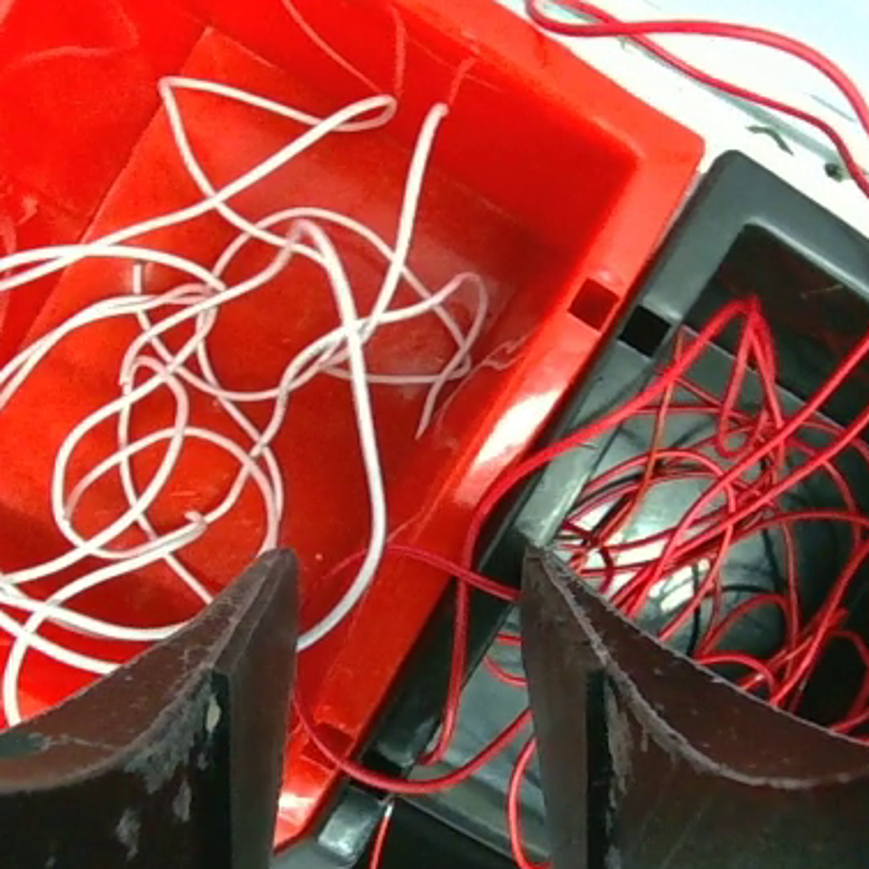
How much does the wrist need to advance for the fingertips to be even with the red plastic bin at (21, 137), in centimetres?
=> 7.6
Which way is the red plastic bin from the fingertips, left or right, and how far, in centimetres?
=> 7.2 left
